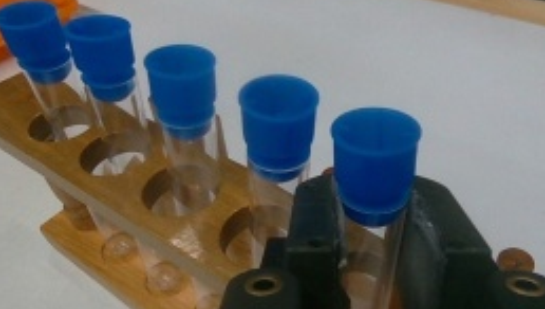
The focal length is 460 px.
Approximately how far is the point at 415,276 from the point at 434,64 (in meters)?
0.285

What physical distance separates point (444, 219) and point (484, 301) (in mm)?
18

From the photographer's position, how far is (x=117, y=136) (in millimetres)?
144

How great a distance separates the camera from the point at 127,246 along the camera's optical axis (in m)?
0.209

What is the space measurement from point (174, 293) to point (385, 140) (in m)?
0.145

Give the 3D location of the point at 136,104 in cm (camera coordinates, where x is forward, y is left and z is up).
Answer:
(14.2, 4.0, 1.4)

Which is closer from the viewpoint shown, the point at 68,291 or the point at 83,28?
the point at 83,28

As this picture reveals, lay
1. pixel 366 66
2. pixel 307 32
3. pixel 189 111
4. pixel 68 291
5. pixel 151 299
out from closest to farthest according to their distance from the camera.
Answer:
pixel 189 111, pixel 151 299, pixel 68 291, pixel 366 66, pixel 307 32

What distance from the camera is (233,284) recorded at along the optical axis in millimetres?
71

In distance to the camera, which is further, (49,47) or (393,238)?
(49,47)

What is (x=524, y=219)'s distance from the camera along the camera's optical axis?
0.220 m

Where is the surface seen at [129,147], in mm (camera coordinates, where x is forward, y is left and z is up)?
(146, 43, 2)

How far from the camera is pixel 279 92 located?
0.083m

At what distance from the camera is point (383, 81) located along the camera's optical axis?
324mm

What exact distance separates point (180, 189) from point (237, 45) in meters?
0.267

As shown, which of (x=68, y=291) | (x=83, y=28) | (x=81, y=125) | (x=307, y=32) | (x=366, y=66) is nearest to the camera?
(x=83, y=28)

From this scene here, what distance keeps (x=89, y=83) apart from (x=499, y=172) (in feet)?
0.696

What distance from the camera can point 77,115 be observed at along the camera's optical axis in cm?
15.7

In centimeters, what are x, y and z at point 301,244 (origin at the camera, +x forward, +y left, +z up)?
(7.5, -0.5, -1.5)

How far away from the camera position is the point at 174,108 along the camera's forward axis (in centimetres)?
10.9

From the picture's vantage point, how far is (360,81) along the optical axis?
32.7cm

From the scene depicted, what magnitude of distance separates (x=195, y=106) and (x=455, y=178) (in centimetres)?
18.2

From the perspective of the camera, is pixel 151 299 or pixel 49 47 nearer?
pixel 49 47
